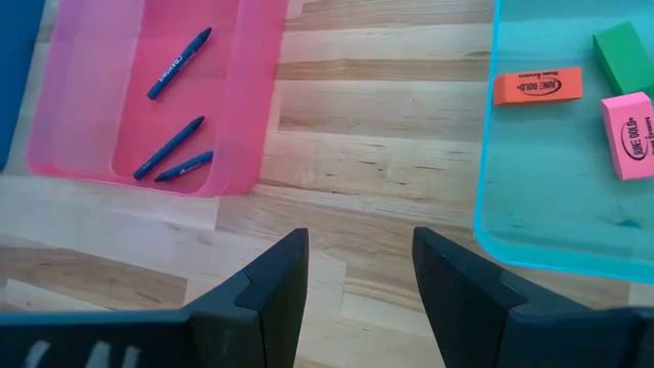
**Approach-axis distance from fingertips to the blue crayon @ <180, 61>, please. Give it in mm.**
234 mm

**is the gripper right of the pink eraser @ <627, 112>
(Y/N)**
N

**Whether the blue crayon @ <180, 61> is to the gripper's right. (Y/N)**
N

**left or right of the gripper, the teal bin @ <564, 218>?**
Right

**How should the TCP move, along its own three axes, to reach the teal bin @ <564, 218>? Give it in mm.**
Right 134 mm, down 36 mm, forward 91 mm

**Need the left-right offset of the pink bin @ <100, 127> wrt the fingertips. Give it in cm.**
Left 23.6 cm

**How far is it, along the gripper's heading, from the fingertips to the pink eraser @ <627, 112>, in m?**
0.100 m

